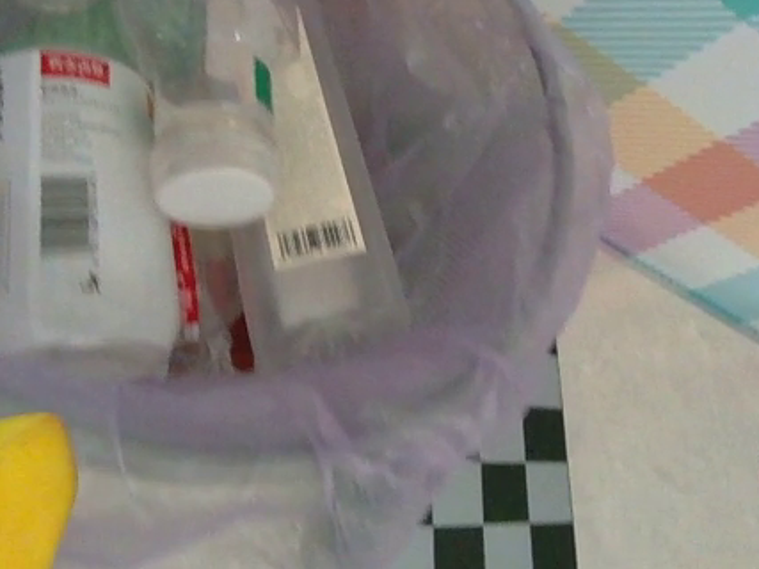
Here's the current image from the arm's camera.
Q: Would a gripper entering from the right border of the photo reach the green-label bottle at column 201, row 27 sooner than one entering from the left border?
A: no
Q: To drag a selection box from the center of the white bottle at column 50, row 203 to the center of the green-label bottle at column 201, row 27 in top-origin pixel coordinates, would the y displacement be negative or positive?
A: negative
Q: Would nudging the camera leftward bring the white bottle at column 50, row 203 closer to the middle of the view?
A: yes
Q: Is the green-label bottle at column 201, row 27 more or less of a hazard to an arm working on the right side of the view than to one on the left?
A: less
